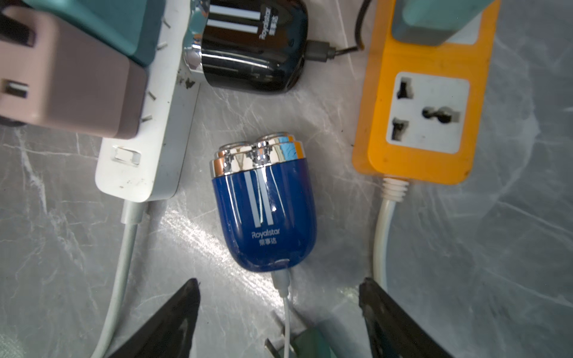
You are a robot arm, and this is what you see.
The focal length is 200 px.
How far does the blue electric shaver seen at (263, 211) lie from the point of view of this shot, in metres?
It's 0.106 m away.
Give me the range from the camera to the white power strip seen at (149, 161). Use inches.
Close to 4.8 in.
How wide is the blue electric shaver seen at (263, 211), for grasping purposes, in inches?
I'd put it at 2.1 in.
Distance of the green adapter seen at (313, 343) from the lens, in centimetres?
About 12.7 cm from the camera.
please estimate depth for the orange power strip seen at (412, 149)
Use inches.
Depth: 3.9 in.
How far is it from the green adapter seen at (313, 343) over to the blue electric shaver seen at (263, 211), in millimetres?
89 mm or so.
